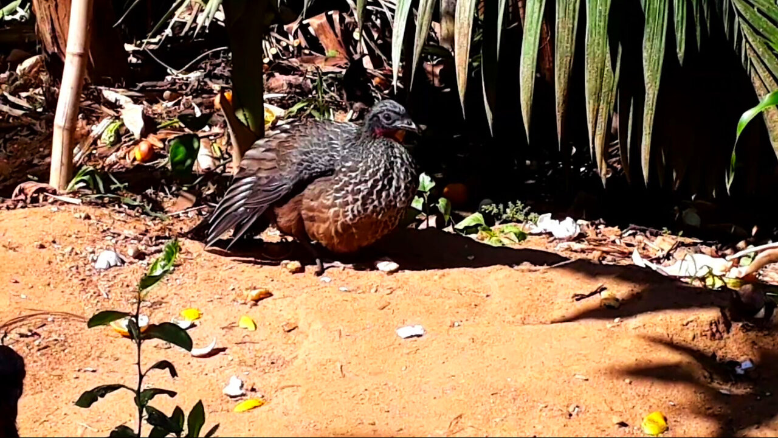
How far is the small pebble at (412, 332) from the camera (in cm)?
352.7
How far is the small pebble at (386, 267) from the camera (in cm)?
434.0
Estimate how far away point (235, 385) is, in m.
3.100
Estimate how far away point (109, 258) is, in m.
4.164
